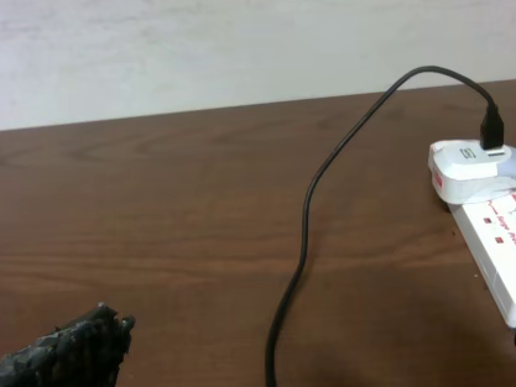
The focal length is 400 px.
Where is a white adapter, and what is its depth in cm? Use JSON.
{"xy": [478, 173], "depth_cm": 31.2}
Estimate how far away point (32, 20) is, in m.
0.532
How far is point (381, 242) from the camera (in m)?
0.335
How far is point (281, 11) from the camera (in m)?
0.531
